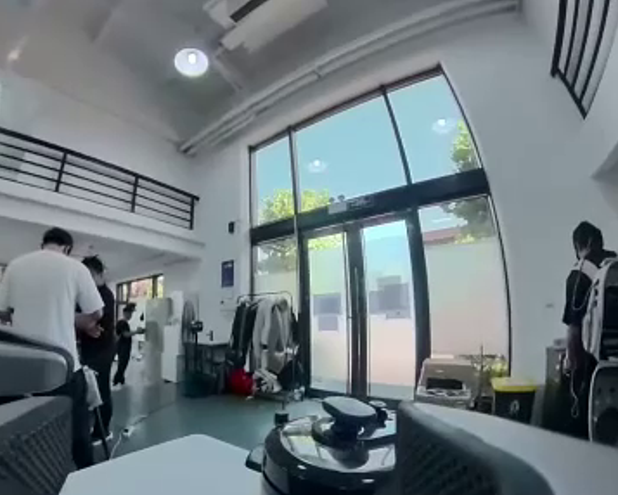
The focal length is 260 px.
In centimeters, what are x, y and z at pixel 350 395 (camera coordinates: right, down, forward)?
(73.5, 222.0, 376.6)

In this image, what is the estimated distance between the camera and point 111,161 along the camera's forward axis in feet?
13.61

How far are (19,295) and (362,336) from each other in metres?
4.06

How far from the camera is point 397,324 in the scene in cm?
372.3

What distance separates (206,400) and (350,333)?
8.306ft

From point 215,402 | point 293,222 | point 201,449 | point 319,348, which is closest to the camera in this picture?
point 201,449

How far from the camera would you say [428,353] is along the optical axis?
340.7 centimetres

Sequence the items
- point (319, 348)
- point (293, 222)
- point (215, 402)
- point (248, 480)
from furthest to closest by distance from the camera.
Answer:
point (293, 222), point (319, 348), point (215, 402), point (248, 480)

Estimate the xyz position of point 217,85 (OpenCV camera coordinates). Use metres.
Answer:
(-1.833, -3.720, 5.261)

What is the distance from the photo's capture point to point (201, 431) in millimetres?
2411

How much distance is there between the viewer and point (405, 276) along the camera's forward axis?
3819mm

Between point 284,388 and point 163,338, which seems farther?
point 163,338

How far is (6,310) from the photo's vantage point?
3.007 ft

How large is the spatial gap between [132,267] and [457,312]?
742.7cm

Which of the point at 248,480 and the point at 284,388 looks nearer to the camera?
the point at 248,480

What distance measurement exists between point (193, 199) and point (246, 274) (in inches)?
98.13

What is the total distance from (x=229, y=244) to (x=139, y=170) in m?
2.56

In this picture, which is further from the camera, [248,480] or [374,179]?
[374,179]

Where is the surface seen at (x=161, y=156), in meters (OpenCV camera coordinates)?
(-3.260, -2.224, 5.309)

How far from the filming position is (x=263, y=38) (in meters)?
4.09

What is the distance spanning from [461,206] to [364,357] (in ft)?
8.24

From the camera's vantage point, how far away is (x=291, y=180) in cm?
513.7

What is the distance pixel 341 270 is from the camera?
430.5cm
